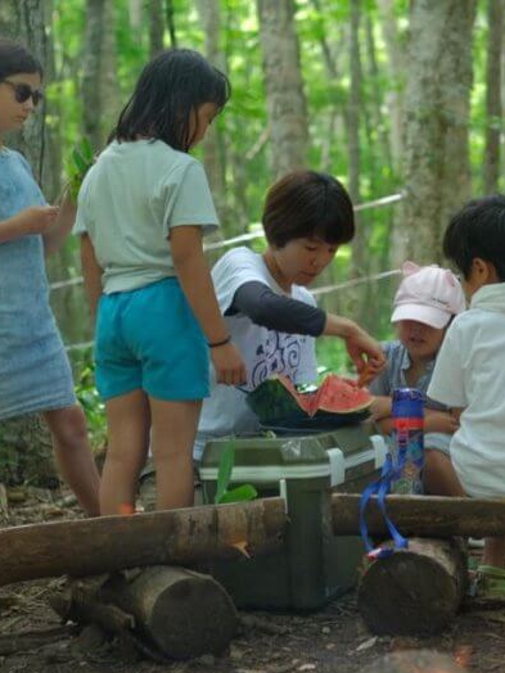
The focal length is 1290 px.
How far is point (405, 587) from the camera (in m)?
3.855
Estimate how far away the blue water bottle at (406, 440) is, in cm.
421.1
